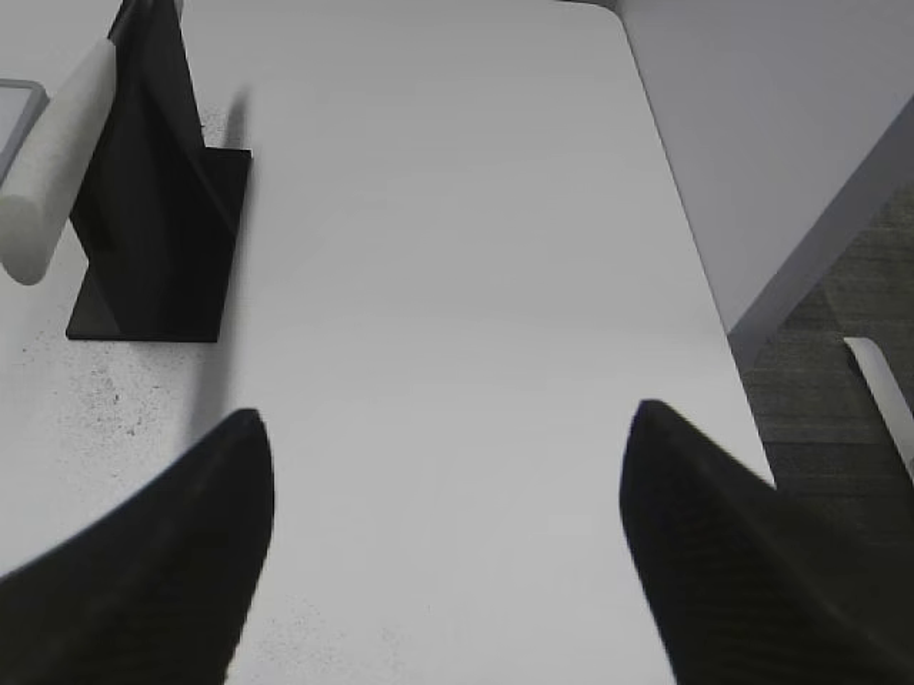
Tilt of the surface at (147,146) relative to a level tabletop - 90 deg
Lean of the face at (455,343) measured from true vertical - 90 deg
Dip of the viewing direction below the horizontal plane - 55 deg
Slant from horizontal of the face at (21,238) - 48 deg
